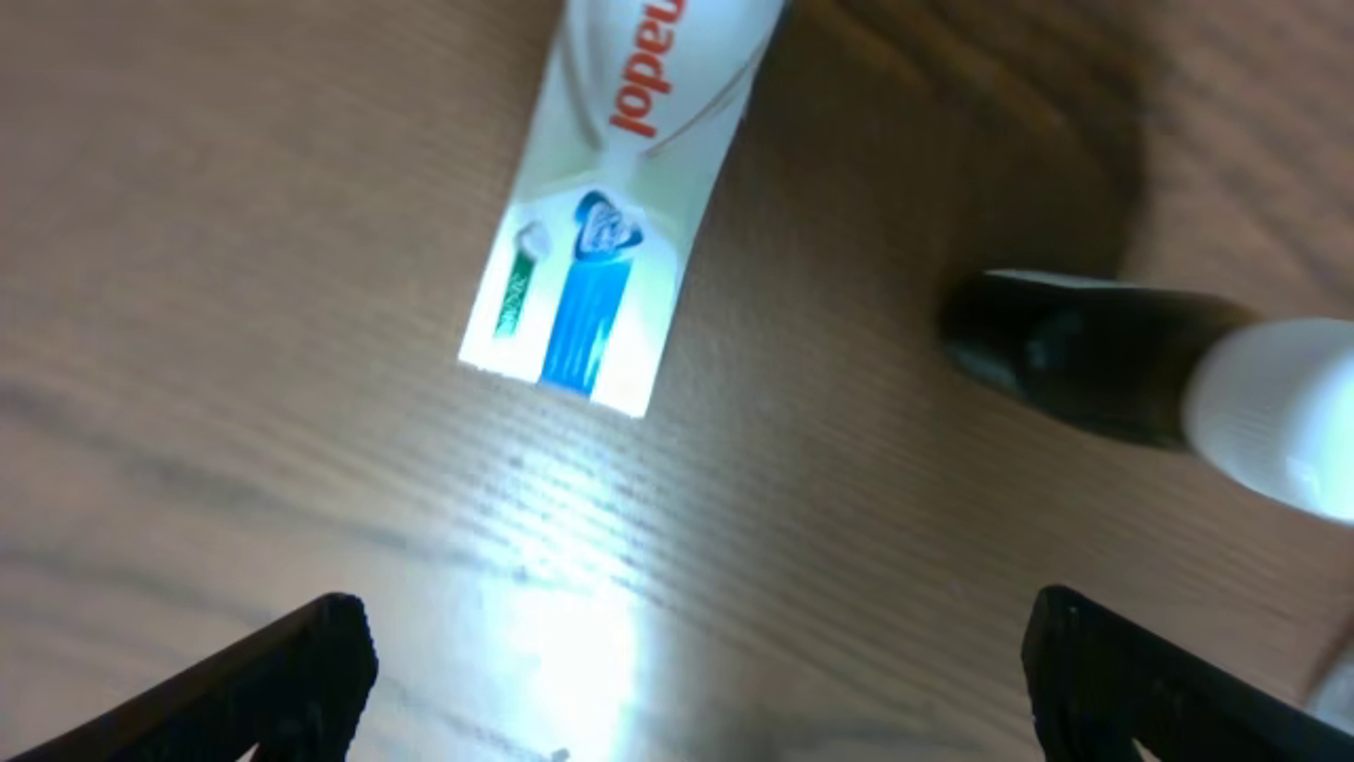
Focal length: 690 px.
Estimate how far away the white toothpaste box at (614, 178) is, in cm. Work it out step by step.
True size ≈ 4.7 cm
Edges: (526, 148), (702, 208)
Size in pixels = √((702 − 526)² + (208 − 148)²) = 186 px
Depth = focal length × true size ÷ size in pixels = 690 × 4.7 ÷ 186 = 17.4 cm
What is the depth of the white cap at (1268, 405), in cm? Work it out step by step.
True size ≈ 2.7 cm
Edges: (1268, 324), (1268, 494)
Size in pixels = 494 − 324 = 170 px
Depth = focal length × true size ÷ size in pixels = 690 × 2.7 ÷ 170 = 11.0 cm
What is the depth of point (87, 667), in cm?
22.5
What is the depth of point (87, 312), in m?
0.200
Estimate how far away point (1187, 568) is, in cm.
22.8
